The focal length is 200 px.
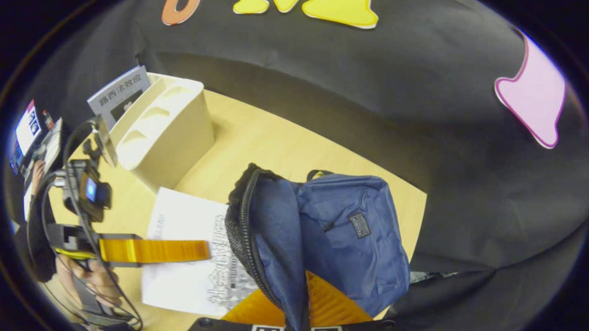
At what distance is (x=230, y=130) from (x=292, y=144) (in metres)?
0.164

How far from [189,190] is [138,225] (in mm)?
162

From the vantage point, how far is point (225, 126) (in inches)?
19.78

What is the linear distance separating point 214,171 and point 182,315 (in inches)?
14.41

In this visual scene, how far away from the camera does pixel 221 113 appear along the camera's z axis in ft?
1.725

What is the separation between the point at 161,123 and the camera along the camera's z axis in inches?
12.70

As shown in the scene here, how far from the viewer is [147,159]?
27.7 cm

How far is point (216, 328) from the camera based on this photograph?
52 millimetres

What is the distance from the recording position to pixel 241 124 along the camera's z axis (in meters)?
0.510

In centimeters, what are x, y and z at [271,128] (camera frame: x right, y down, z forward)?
(-5.7, -11.1, 51.0)

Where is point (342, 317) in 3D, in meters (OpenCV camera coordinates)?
(0.024, 0.081, 0.069)

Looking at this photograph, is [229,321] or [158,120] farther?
[158,120]

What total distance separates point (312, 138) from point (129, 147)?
0.411 meters

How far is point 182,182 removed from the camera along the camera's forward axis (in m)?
0.406

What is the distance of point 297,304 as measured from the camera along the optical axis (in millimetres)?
82

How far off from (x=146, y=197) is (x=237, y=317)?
0.433m

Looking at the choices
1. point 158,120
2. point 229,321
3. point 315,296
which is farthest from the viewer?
point 158,120

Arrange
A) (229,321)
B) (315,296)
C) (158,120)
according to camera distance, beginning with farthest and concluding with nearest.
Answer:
(158,120) > (315,296) > (229,321)

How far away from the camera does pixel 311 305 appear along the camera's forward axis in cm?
8.2

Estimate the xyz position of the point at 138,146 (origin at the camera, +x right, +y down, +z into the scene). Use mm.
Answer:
(-287, -58, 293)

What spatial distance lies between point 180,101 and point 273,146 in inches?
9.63

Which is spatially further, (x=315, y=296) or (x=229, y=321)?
(x=315, y=296)

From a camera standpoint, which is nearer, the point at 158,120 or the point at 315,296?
the point at 315,296
